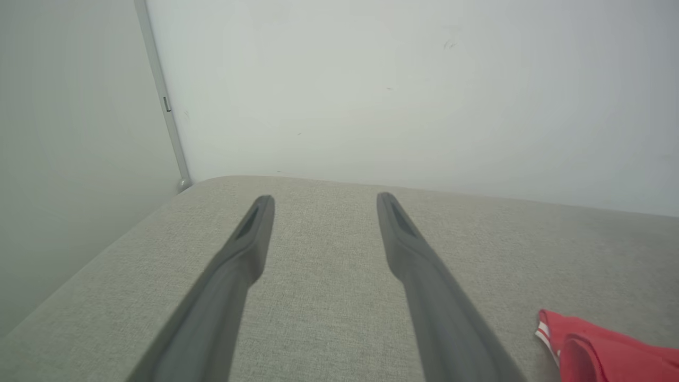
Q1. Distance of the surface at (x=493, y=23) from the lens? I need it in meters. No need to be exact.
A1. Approx. 0.50 meters

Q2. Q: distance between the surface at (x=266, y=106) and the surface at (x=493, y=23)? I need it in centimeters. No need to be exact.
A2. Approx. 52 centimeters

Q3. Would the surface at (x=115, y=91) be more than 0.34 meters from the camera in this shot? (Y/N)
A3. Y

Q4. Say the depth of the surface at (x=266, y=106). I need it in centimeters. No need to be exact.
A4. Approx. 65 centimeters

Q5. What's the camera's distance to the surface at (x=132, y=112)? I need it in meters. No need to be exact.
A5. Approx. 0.57 meters

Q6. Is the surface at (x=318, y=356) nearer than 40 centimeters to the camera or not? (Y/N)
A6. Y

